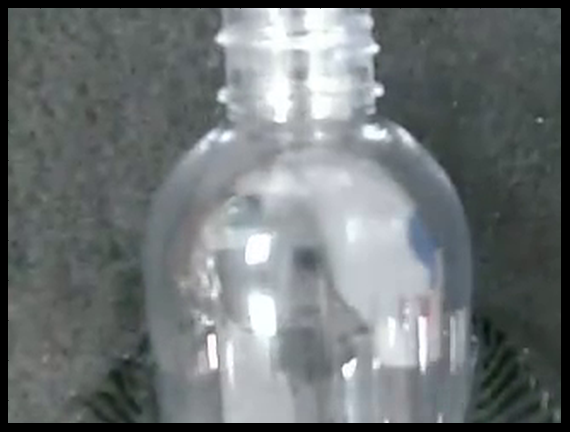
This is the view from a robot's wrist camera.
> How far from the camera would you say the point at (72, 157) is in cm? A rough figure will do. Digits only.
12
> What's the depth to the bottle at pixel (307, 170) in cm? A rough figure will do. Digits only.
13
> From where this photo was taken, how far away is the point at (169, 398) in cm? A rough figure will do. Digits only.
13
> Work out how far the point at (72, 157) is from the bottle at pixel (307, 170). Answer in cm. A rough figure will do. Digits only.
4
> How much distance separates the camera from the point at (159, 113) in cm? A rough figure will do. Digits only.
12
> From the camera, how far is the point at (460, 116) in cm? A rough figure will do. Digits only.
12
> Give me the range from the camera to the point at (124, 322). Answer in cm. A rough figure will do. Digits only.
13
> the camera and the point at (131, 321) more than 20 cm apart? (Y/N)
N.
